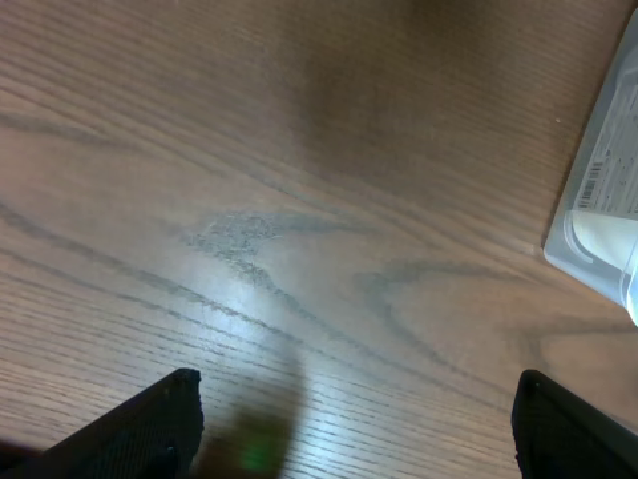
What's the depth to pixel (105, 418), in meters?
0.074 m
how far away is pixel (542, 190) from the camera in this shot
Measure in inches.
10.2 in
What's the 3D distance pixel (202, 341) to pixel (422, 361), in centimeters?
13.9 cm
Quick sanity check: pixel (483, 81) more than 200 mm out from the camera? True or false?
True
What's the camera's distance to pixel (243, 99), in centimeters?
24.7 cm
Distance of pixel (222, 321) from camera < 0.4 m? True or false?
True
